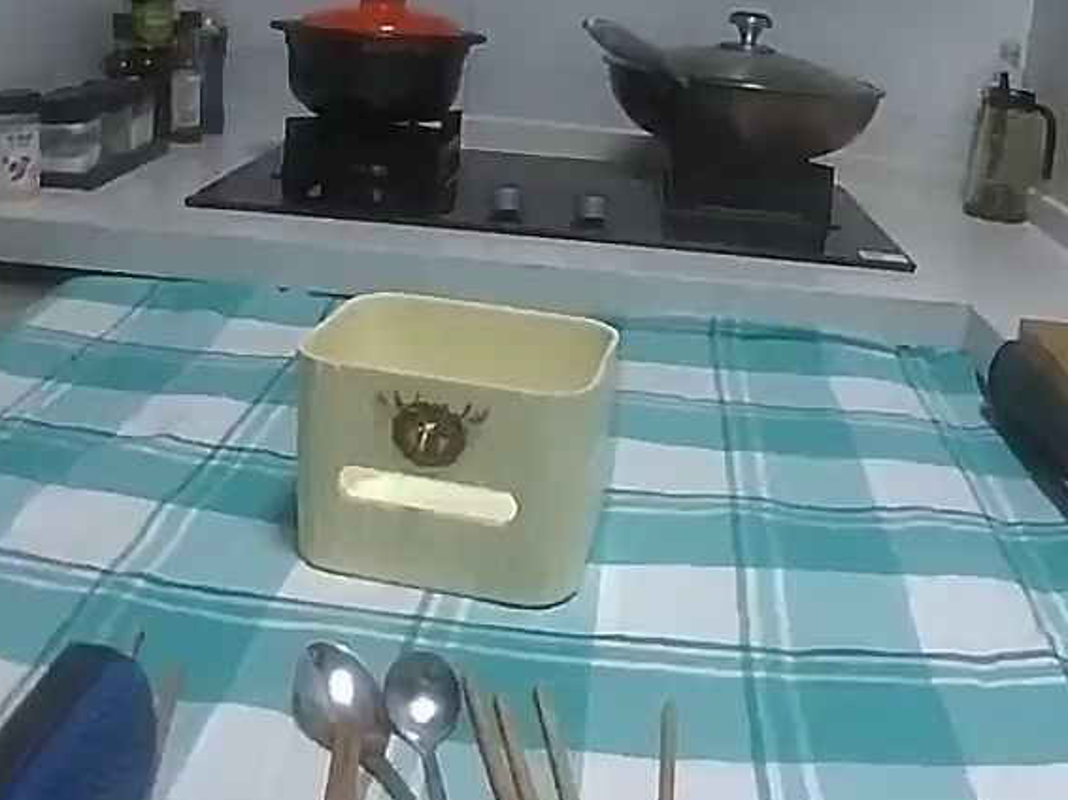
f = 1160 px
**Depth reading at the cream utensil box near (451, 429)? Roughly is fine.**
about 23 inches

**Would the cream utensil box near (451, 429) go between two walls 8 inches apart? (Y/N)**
Y

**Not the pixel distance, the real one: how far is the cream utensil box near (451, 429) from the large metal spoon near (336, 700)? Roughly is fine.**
about 6 inches

